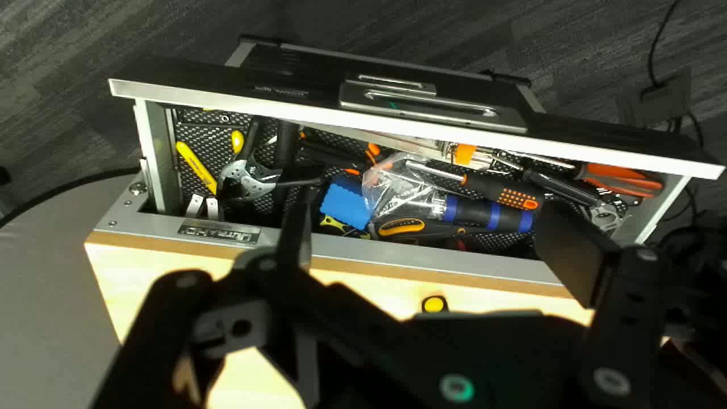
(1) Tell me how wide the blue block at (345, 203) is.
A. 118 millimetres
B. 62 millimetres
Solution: B. 62 millimetres
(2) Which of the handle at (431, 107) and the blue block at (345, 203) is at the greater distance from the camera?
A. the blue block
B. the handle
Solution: A. the blue block
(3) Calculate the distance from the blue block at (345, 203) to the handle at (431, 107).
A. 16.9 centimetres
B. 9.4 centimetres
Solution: A. 16.9 centimetres
